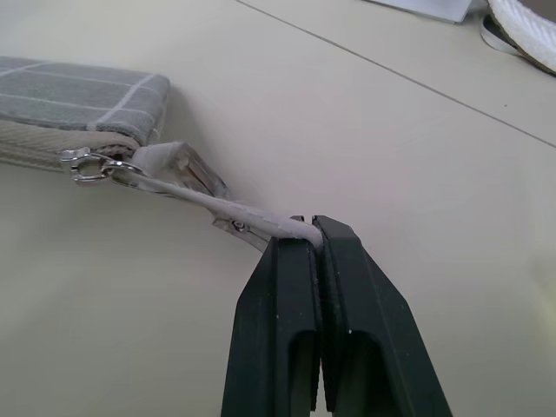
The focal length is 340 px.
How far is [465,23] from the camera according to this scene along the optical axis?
283 millimetres

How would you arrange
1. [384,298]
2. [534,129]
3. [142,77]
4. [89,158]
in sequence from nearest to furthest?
[384,298], [89,158], [142,77], [534,129]

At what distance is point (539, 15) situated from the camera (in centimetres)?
23.6

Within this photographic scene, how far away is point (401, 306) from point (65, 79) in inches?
6.33

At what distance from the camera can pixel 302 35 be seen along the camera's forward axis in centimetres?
24.0

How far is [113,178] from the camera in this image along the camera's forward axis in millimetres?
103

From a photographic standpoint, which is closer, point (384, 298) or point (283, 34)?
point (384, 298)

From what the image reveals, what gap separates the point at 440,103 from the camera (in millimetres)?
213

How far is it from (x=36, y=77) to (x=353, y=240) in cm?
15.5

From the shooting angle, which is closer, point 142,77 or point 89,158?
point 89,158

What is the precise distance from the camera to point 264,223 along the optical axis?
7.9 centimetres

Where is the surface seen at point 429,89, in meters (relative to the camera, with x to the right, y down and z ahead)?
(0.100, -0.077, 0.220)

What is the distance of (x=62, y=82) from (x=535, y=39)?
0.297 metres

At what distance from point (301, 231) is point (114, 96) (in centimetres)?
10.1

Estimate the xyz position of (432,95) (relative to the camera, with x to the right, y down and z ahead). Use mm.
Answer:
(101, -72, 217)

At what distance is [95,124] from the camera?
0.111 metres

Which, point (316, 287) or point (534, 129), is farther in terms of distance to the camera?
point (534, 129)

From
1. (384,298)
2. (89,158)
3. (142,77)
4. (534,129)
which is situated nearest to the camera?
(384,298)

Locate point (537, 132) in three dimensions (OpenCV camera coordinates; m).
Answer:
(0.162, -0.047, 0.209)

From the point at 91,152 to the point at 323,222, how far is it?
7.2cm

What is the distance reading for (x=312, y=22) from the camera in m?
0.252

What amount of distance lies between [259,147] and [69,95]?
0.080 metres

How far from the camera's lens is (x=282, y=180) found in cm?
15.3
